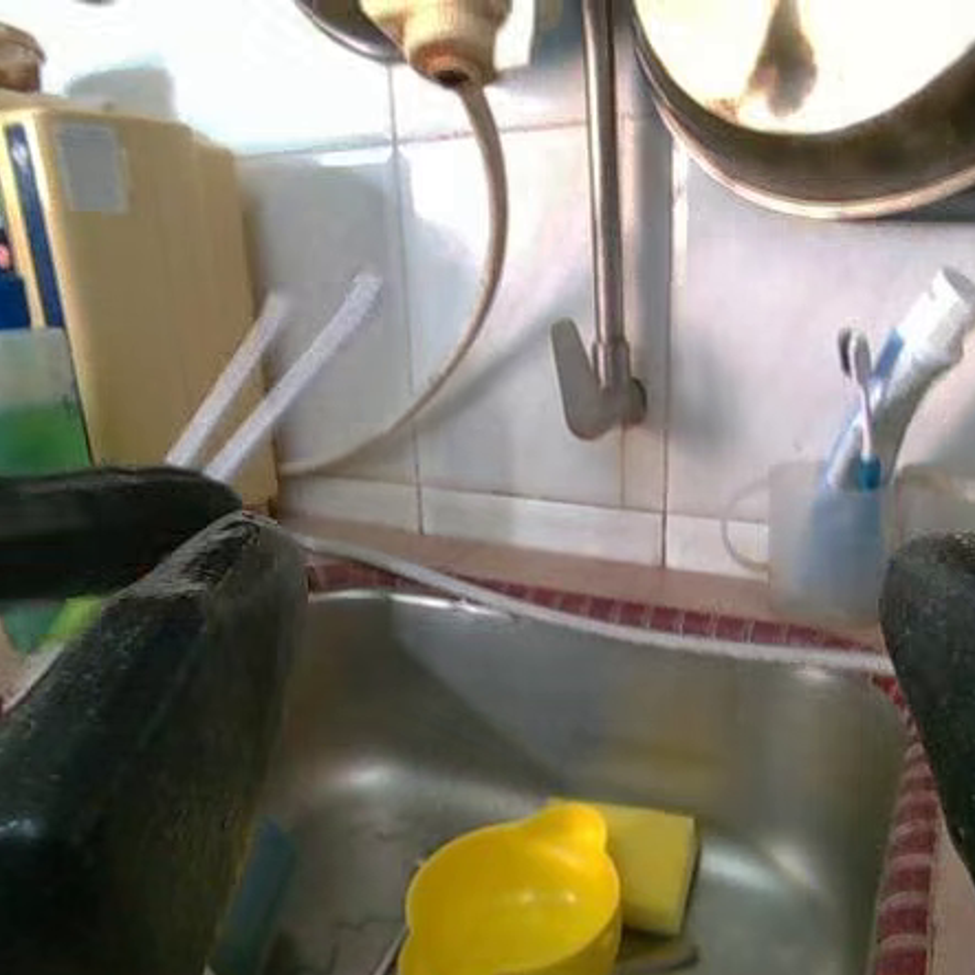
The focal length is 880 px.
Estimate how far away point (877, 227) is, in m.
0.48
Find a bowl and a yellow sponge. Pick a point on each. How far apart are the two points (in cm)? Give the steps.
Bowl: pixel (516, 903), depth ≈ 45.8 cm
Yellow sponge: pixel (652, 846), depth ≈ 50.8 cm
Gap across the image ≈ 7.9 cm
Depth gap = 50.8 - 45.8 = 5.0 cm
Distance = √(gap across the image² + depth gap²) = √(7.9² + 5.0²) = 9.3 cm
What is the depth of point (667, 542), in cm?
58.5
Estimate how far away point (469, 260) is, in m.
0.60
